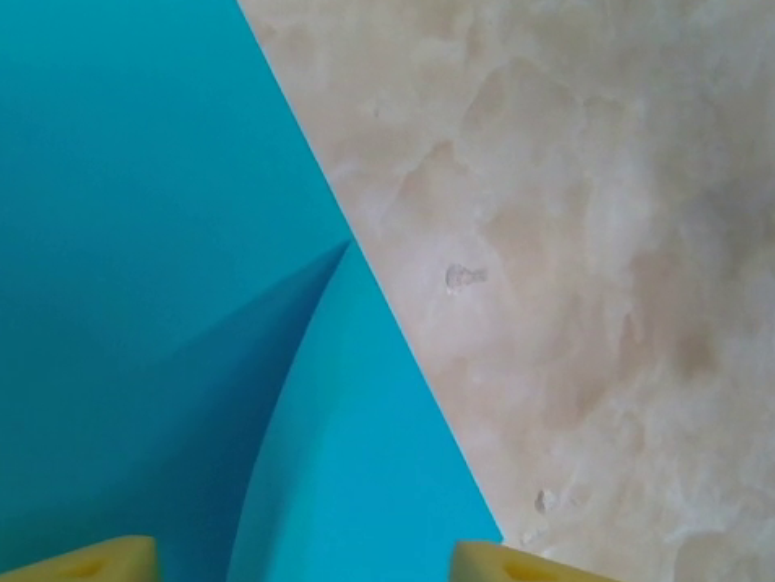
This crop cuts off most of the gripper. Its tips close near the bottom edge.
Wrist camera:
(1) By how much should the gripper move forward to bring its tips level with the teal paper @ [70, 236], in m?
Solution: about 0.027 m
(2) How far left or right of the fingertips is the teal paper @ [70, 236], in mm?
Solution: left 37 mm
